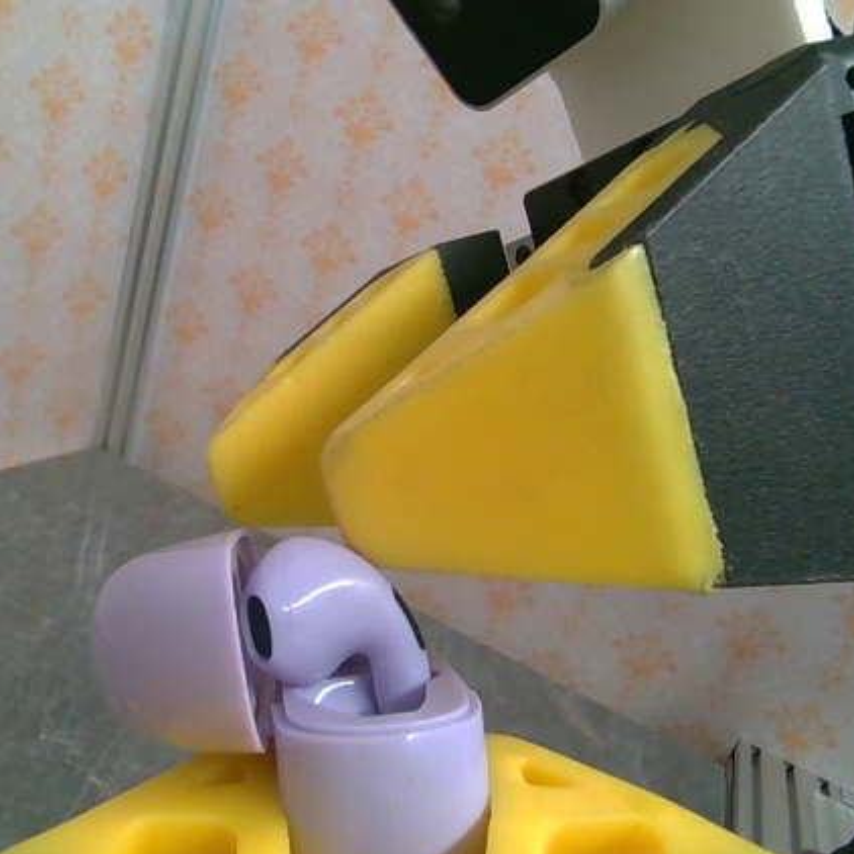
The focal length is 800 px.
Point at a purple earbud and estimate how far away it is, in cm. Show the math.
Pixel: (338, 624)
Edges: (322, 680), (361, 558)
Apparent size = √((361 - 322)² + (680 - 558)²) = 128 px
Physical size ≈ 1.2 cm
Distance from the camera = focal length × physical size / apparent size = 800 × 1.2 / 128 = 7.5 cm
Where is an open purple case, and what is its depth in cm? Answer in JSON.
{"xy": [383, 810], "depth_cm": 7.1}
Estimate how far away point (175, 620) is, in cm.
7.5
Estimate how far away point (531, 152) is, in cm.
68.3
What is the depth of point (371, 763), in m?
0.070
